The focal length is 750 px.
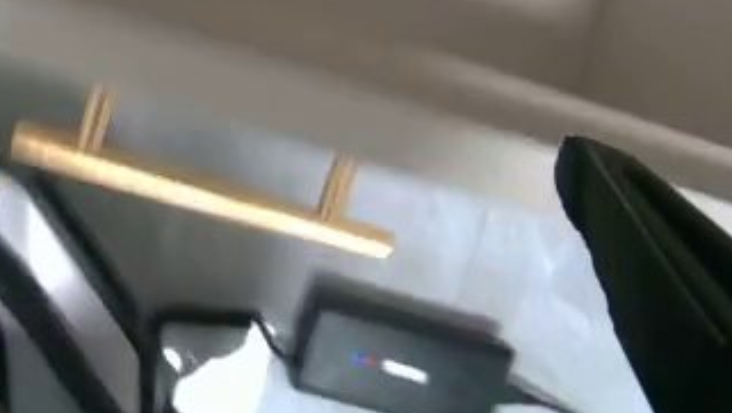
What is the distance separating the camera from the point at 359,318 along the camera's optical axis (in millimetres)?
719

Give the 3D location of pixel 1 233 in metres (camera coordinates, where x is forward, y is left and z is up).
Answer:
(0.453, 0.237, -0.019)

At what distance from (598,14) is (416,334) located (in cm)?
42.7

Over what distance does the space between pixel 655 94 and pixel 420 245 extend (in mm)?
440

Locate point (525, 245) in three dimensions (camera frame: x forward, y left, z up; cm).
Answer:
(76.6, -15.0, -3.7)

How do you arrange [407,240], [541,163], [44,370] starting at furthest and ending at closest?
[407,240]
[44,370]
[541,163]

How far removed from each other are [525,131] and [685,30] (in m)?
0.122

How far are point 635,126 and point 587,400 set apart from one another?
0.640 m

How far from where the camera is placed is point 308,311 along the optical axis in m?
0.724

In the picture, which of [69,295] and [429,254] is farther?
[429,254]

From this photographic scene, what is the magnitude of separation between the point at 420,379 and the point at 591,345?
0.181 meters

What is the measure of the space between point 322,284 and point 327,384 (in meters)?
0.098

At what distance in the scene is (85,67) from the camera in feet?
0.547

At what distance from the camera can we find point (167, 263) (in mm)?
696

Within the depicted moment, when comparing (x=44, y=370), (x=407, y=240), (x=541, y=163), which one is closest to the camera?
(x=541, y=163)

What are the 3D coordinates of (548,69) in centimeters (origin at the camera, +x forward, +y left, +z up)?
(37.1, -8.4, 6.5)

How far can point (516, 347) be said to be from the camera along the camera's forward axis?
783 mm

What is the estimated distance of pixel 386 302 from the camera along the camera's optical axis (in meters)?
0.744

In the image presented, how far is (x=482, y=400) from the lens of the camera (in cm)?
76.6

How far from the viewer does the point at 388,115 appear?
18.9cm

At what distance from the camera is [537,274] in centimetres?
77.6

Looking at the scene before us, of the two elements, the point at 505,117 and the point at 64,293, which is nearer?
the point at 505,117
